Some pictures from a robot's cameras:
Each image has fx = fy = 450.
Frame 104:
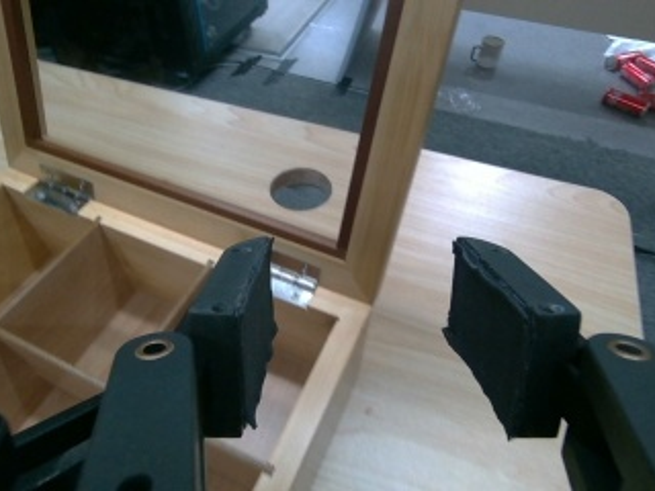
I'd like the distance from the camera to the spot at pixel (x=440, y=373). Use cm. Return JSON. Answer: {"value_cm": 26.0}
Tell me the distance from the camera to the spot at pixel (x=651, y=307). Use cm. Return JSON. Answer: {"value_cm": 108.8}
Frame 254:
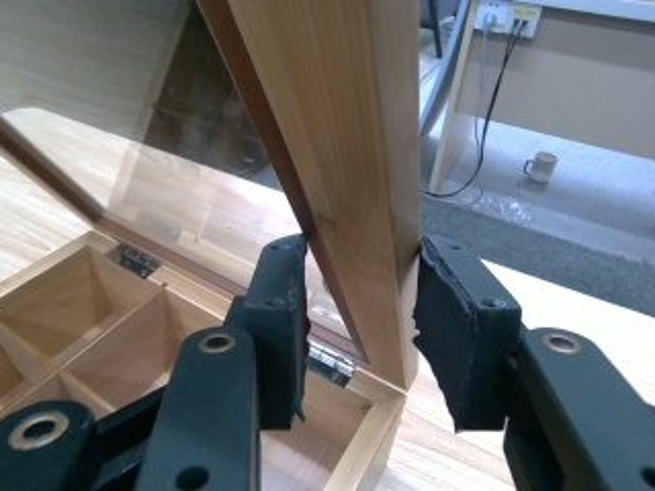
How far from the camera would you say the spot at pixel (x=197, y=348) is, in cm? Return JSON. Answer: {"value_cm": 6.8}
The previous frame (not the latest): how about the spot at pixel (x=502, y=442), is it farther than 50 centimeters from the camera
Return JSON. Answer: {"value": false}
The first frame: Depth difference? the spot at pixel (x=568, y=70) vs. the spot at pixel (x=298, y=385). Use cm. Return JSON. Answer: {"value_cm": 153.6}
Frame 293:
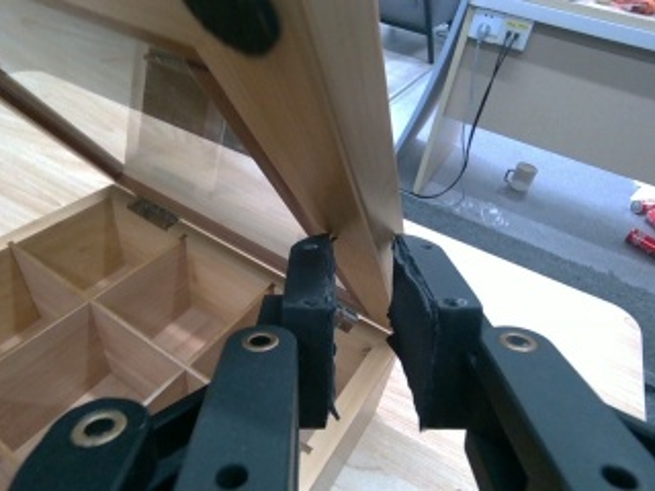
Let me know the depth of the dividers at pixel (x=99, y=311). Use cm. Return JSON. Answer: {"value_cm": 23.1}
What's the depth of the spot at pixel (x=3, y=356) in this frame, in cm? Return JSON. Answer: {"value_cm": 20.1}
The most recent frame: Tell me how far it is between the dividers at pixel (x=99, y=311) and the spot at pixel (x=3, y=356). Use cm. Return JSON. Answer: {"value_cm": 4.5}
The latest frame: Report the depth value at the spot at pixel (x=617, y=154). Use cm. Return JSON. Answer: {"value_cm": 137.5}
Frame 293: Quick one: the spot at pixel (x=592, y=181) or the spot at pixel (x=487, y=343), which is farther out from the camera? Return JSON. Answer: {"value": "spot at pixel (x=592, y=181)"}
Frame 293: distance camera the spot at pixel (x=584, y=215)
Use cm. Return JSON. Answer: {"value_cm": 181.1}
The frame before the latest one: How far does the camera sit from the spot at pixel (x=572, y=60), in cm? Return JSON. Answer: {"value_cm": 126.3}
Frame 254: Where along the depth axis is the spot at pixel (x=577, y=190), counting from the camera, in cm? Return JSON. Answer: {"value_cm": 177.7}
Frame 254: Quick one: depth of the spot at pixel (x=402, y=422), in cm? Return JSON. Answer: {"value_cm": 27.9}
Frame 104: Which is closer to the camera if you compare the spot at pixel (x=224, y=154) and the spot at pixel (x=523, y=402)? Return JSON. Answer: {"value": "spot at pixel (x=523, y=402)"}
